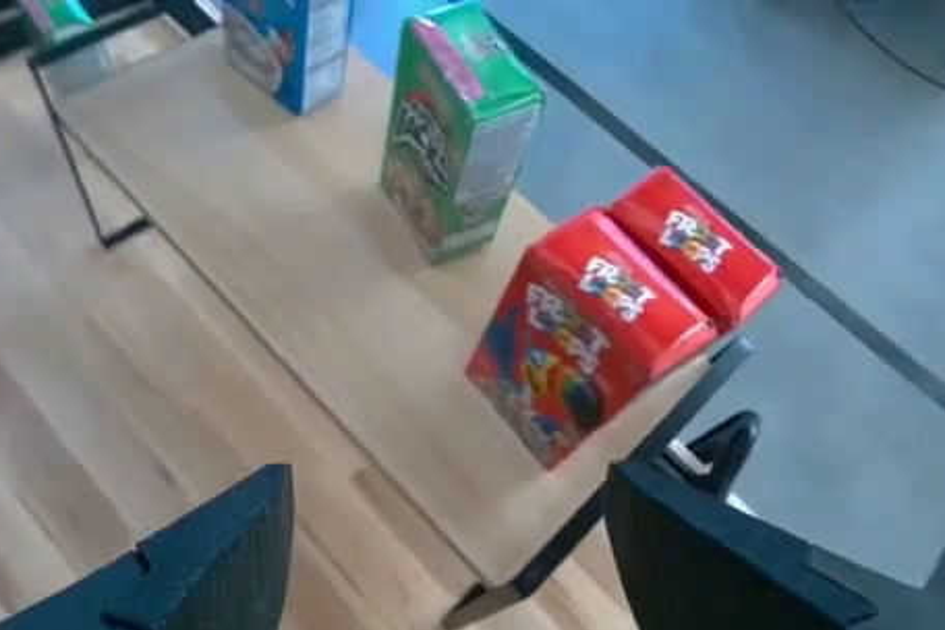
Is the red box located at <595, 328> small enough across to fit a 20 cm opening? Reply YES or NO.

YES.

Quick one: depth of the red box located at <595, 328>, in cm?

27.1 cm.

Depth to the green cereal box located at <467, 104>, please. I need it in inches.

12.1 in.

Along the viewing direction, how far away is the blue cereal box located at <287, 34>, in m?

0.401 m.

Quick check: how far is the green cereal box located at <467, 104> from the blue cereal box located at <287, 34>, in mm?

157 mm.

